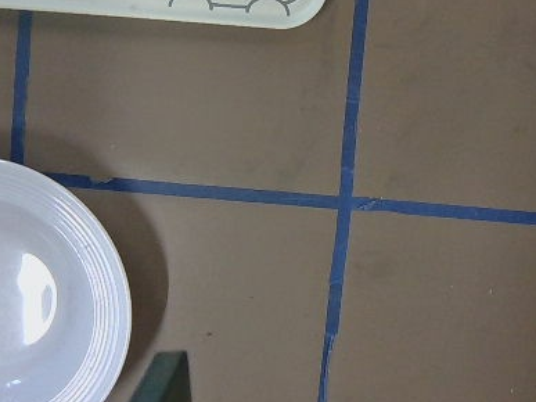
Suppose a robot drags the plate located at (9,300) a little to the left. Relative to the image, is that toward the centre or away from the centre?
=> away from the centre
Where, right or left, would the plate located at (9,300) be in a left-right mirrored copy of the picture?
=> right
